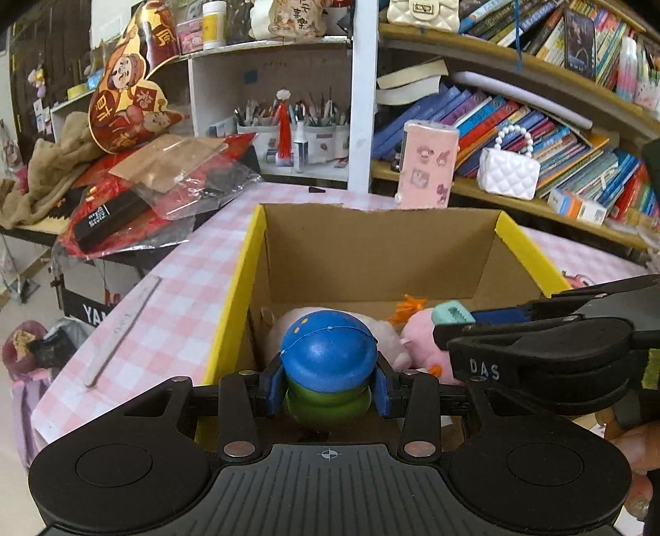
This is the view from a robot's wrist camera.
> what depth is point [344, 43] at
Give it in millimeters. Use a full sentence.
In this image, the depth of point [344, 43] is roughly 461mm.
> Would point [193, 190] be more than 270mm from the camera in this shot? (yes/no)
Yes
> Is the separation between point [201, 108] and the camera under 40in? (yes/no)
Yes
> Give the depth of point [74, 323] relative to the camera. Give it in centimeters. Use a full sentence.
From the lens, point [74, 323] is about 87.5cm away.
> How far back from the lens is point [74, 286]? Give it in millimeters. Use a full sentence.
From the viewpoint of this photo, point [74, 286] is 892mm away.
